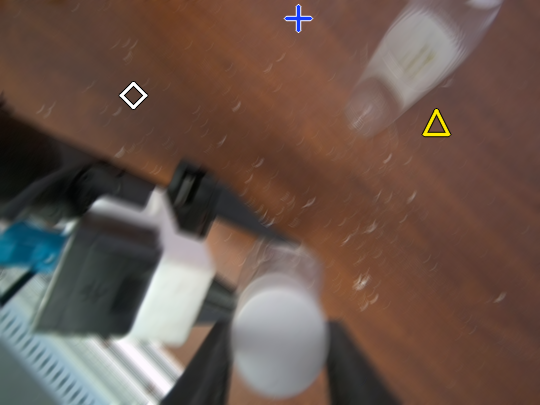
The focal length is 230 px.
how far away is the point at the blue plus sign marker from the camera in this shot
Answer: 33.7 cm
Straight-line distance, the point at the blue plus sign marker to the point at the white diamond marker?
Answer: 26.1 cm
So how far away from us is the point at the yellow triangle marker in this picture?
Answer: 32.7 cm
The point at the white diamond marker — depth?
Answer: 31.8 cm
